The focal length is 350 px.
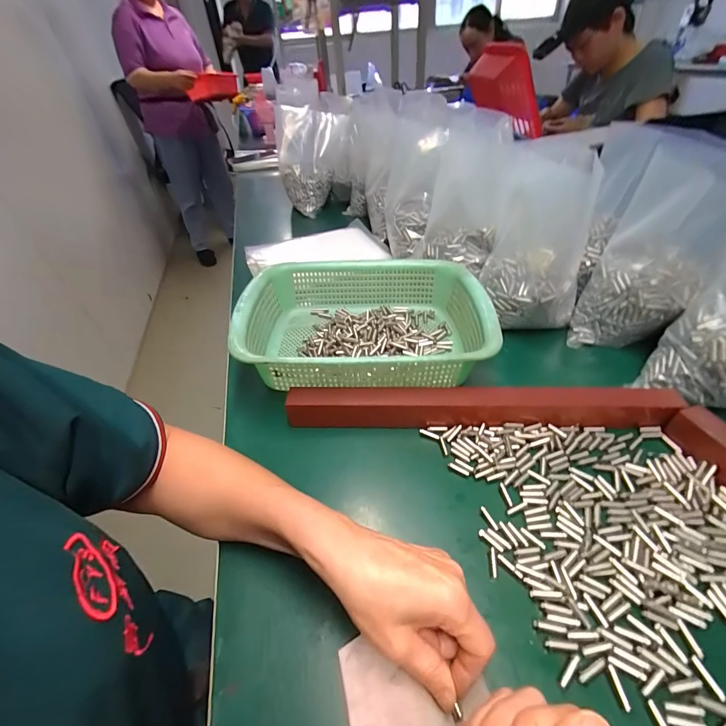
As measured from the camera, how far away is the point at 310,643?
24.6 cm

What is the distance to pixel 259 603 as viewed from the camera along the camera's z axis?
0.26 metres

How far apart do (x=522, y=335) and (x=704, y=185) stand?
0.758 ft

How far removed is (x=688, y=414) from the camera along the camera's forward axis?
32.7 centimetres

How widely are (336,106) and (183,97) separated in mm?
1188

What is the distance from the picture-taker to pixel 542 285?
0.43 meters

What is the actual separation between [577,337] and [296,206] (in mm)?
703

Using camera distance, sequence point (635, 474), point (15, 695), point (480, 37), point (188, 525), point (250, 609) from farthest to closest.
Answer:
point (480, 37) > point (635, 474) > point (188, 525) > point (250, 609) > point (15, 695)

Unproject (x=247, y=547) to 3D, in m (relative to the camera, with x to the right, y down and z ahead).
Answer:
(-0.094, 0.150, 0.288)

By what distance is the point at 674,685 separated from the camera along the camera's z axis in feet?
0.72

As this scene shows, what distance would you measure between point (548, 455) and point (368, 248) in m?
0.52

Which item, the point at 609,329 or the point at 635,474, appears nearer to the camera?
the point at 635,474

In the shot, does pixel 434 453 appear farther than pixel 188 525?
Yes

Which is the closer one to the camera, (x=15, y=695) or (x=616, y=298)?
(x=15, y=695)

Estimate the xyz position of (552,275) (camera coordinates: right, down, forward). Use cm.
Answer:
(24.4, -11.4, 44.3)

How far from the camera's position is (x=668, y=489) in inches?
12.08

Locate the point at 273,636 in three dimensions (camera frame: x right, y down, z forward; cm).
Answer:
(-6.2, 19.1, 24.9)

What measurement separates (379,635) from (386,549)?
0.04m

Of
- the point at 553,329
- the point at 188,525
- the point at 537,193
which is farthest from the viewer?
the point at 553,329

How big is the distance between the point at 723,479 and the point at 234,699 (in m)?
0.43

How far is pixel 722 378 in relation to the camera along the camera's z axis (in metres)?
0.34

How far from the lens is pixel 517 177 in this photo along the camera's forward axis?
43.1 cm

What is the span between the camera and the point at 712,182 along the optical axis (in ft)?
1.03
